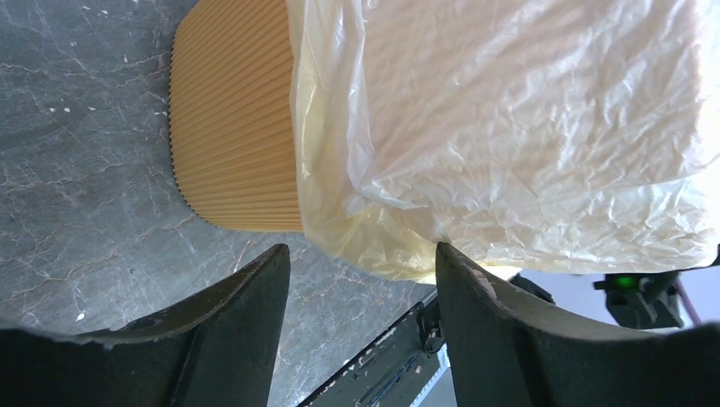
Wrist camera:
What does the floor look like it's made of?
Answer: dark grey stone or tile
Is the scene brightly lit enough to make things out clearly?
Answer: yes, well lit
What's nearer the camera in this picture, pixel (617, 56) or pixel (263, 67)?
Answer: pixel (617, 56)
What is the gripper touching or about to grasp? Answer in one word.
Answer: bag
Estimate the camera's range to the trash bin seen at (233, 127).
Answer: about 8.3 inches
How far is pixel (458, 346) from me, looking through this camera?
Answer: about 4.4 inches
